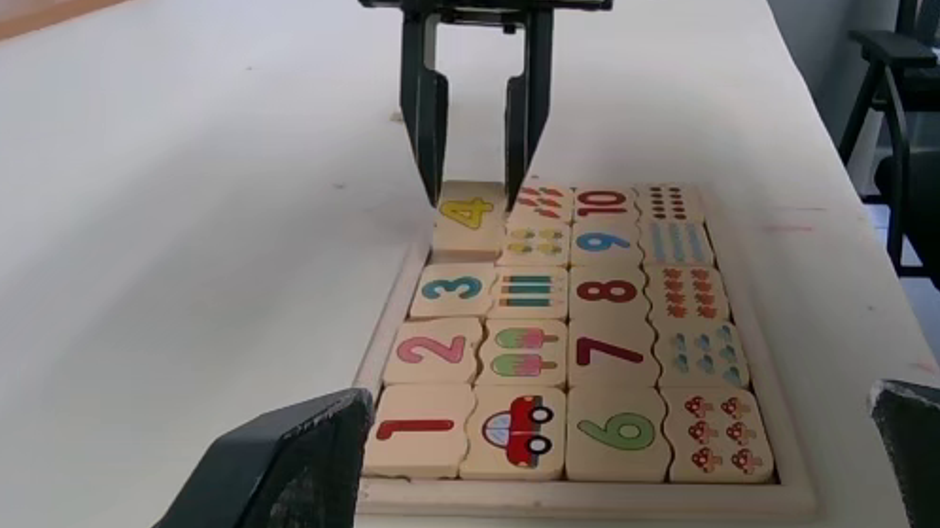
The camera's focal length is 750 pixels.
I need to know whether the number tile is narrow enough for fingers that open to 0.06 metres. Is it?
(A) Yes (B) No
(A)
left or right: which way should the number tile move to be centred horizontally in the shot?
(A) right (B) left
(B)
